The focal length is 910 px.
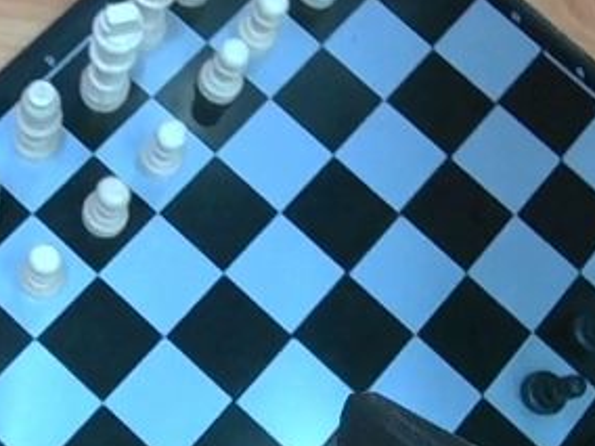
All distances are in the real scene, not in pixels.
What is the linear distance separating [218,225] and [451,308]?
8.9 cm

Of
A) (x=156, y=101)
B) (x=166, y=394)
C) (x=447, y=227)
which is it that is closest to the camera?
(x=166, y=394)

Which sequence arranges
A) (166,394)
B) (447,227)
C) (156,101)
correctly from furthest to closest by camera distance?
(447,227) → (156,101) → (166,394)

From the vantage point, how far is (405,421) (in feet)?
0.416

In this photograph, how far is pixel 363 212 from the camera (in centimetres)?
34.5

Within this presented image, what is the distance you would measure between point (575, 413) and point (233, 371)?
0.124 meters

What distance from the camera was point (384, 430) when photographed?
130 millimetres

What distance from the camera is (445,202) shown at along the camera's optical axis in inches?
14.04

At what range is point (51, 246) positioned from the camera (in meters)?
0.277

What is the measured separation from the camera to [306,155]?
0.345 m

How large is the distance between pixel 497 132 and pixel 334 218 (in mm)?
76

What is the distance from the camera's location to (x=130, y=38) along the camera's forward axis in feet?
0.940

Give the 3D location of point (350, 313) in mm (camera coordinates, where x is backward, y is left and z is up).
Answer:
(-332, -17, -32)

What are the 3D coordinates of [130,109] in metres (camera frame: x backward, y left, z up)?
(-0.328, 0.060, 0.041)

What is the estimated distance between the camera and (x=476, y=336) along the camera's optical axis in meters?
0.344

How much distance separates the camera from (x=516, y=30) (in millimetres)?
390

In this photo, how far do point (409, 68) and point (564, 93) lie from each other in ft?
0.207

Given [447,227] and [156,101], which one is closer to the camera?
[156,101]

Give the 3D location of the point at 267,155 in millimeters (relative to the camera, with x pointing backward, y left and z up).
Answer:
(-340, 12, 24)

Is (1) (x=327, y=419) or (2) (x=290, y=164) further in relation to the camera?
(2) (x=290, y=164)

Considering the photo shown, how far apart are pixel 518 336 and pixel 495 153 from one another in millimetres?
70

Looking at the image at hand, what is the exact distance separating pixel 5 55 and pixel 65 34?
0.028 meters
